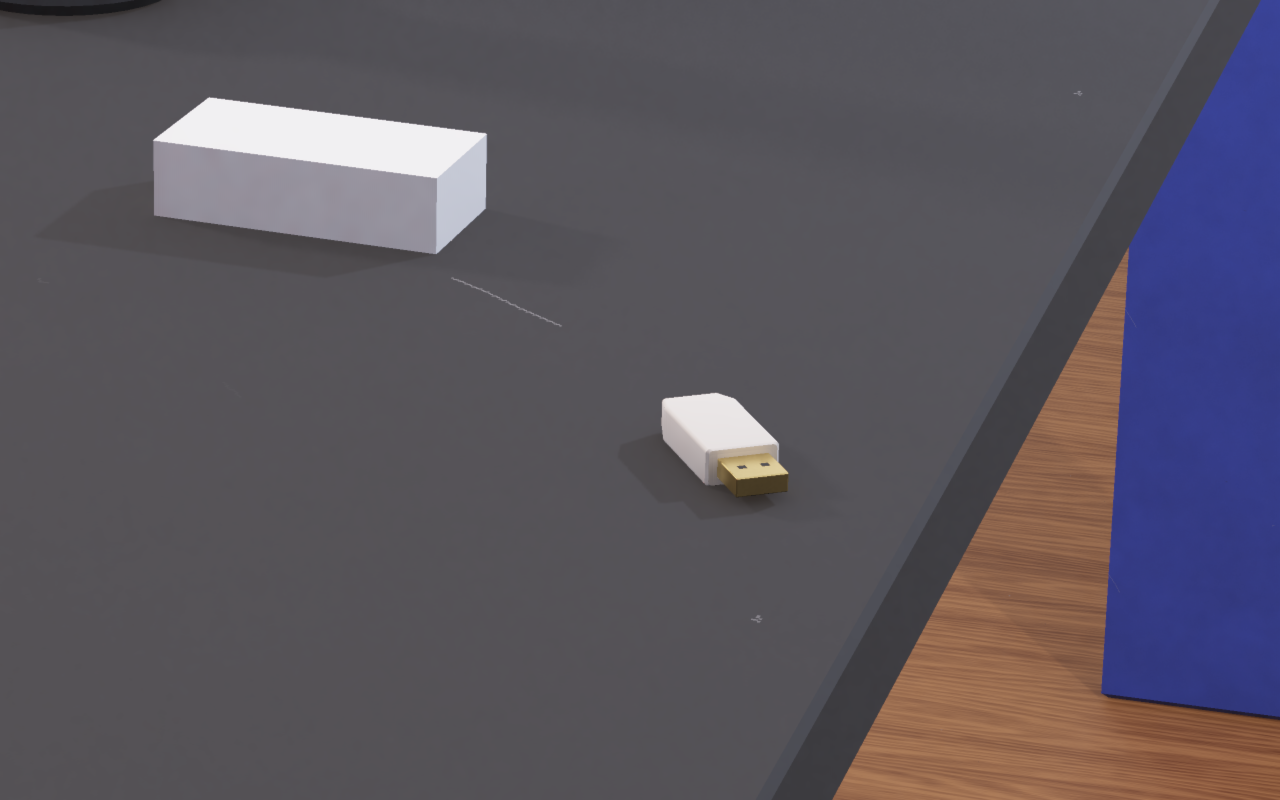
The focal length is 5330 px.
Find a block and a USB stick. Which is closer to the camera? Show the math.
Block: pixel (320, 175), depth: about 128.5 cm
USB stick: pixel (723, 444), depth: about 115.1 cm
Compare the depths: 115.1 < 128.5
Closer to the camera: USB stick
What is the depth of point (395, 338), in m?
1.23
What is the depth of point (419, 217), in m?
1.28
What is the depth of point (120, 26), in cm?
144.3
